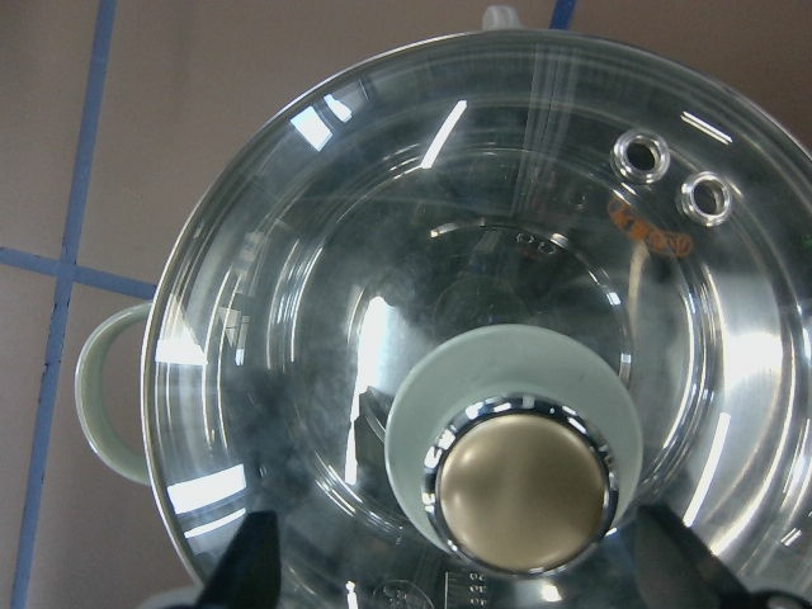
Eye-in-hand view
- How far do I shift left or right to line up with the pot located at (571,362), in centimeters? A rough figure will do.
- 3 cm right.
